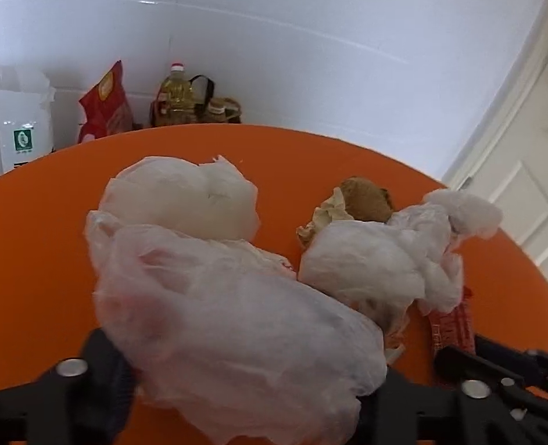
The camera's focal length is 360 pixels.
the crumpled translucent plastic bag located at <235, 324>/the spot at <149, 90> farther from lens:
spot at <149, 90>
